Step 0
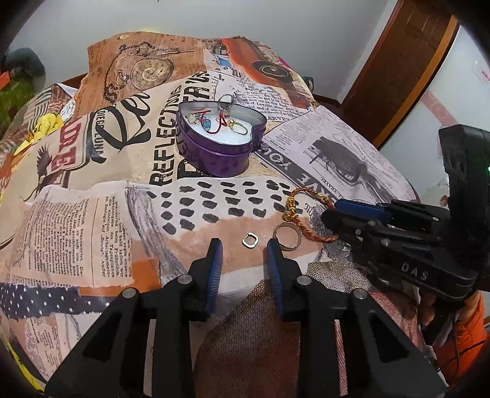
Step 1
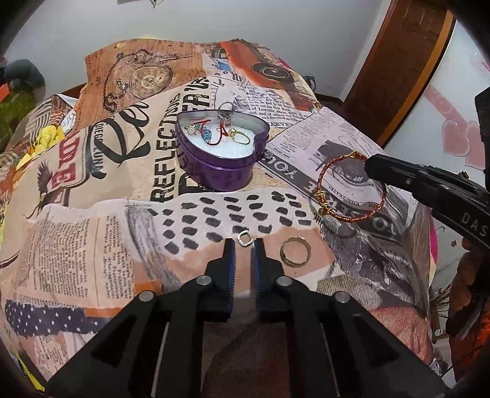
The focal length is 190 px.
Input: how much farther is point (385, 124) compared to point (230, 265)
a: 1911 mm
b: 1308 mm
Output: b
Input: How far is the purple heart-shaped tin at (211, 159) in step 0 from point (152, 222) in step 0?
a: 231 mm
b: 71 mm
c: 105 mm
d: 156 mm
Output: b
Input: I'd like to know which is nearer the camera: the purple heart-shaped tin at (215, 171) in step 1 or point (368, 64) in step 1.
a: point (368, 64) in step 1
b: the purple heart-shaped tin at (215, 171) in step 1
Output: b
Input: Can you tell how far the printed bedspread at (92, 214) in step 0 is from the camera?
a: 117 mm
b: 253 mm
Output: a
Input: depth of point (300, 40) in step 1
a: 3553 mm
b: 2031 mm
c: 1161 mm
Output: c
